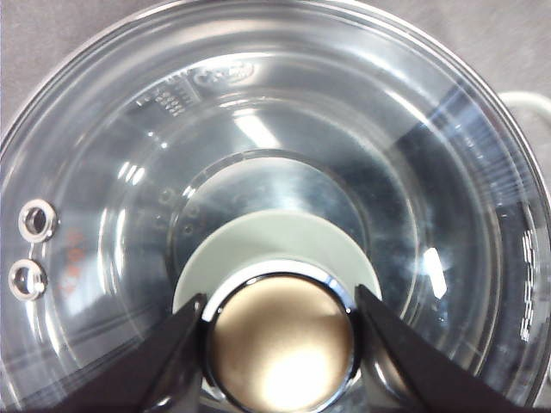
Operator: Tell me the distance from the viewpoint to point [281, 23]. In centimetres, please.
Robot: 16.6
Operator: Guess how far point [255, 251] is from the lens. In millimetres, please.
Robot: 118
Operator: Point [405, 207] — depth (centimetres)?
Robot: 24.7
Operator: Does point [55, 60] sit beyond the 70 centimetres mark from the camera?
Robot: nope
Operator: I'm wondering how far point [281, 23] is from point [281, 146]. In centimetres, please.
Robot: 9.9
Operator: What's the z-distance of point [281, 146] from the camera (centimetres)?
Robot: 25.7
